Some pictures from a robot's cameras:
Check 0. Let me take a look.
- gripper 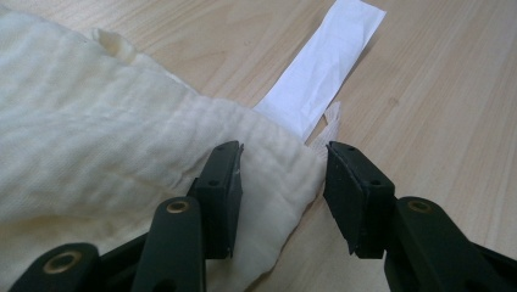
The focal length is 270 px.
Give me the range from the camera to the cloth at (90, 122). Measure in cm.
Maybe 9.2cm.

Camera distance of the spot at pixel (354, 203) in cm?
Approximately 7.3cm.

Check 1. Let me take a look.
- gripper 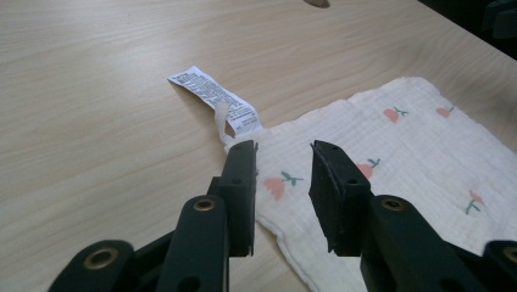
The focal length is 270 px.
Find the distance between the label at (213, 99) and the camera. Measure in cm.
Somewhere near 21.4cm.

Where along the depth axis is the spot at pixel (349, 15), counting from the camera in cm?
Roughly 38.8cm.

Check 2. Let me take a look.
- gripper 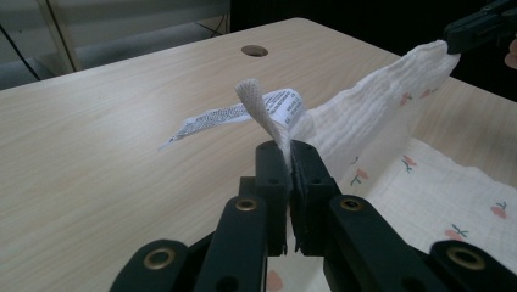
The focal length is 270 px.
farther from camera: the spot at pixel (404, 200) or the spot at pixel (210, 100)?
The spot at pixel (210, 100), I'd say.

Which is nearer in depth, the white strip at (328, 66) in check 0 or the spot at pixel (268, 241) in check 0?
The closer one is the spot at pixel (268, 241) in check 0.

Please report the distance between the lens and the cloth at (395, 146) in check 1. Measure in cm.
Estimated at 23.9cm.

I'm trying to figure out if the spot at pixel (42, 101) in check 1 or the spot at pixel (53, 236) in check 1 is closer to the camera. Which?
The spot at pixel (53, 236) in check 1 is closest.

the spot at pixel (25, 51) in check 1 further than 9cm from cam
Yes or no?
Yes.

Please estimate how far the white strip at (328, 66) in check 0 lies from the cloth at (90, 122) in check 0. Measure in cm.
I get 11.4cm.

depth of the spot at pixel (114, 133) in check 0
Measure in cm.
Estimated at 8.8cm.

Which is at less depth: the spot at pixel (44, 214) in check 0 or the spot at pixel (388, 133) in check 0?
The spot at pixel (44, 214) in check 0 is closer to the camera.

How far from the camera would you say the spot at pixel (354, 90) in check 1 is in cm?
Looks like 27.7cm.

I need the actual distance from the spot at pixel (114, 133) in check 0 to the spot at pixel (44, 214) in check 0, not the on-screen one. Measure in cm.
They're about 3.2cm apart.

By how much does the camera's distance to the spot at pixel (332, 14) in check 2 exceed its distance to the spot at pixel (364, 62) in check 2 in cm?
52.2cm behind.

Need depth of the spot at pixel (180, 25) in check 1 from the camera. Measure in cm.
I'd estimate 27.4cm.

